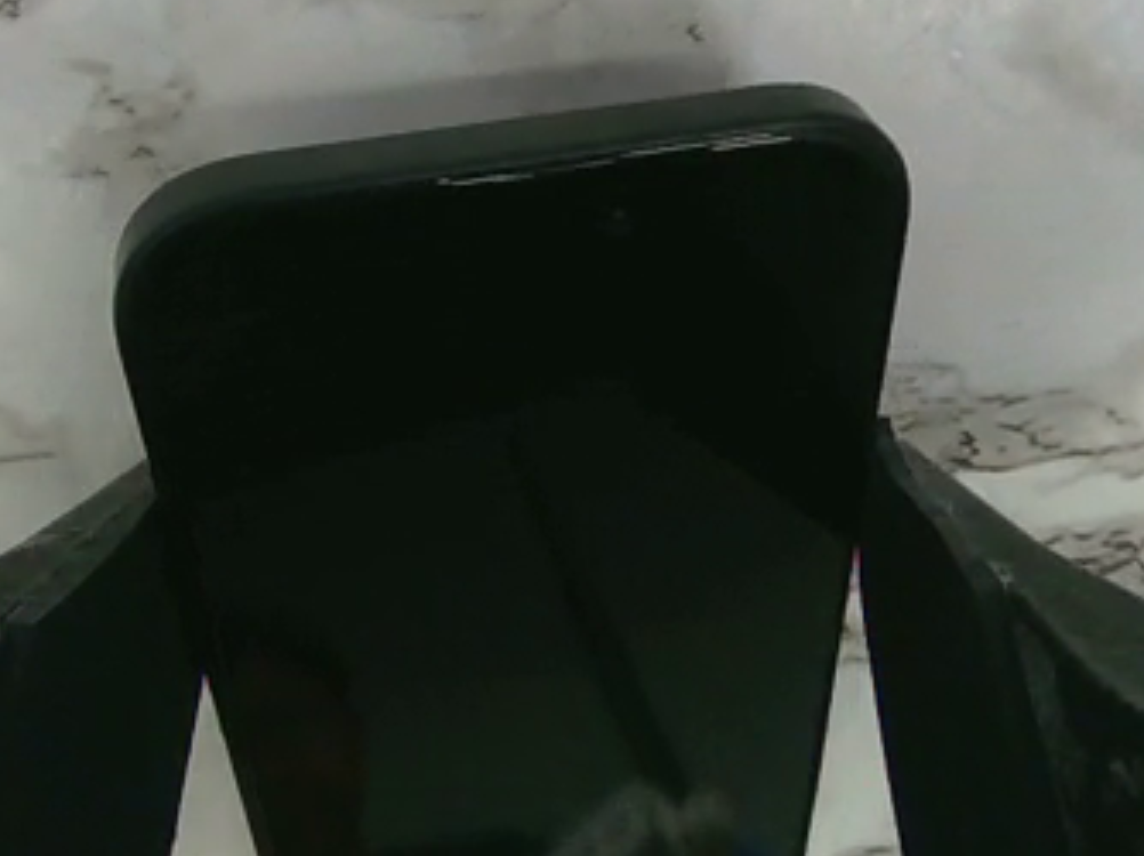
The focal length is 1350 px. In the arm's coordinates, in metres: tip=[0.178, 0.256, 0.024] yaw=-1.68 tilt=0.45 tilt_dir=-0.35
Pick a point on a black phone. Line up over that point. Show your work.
Black phone: at (508, 398)
Where the gripper would land: (543, 479)
Error right in the image ≈ -0.004 m
Error up in the image ≈ 0.019 m
Image right, in the arm's axes = (cos(yaw), sin(yaw)) = (cos(-1.68), sin(-1.68)) = (-0.109, -0.994)
Image up, in the arm's axes = (-sin(yaw), cos(yaw)) = (0.994, -0.109)
Move = error right × image right + error up × image up = -0.004 × (-0.109, -0.994) + 0.019 × (0.994, -0.109) = (0.019, 0.002) m
New position = tip + move = (0.178, 0.256) + (0.019, 0.002) = (0.197, 0.258) m
Distance to move = √(0.019² + 0.002²) = 0.019 m
Lined up before the move (within 0.02 m)? 0.019 < 0.02, so yes
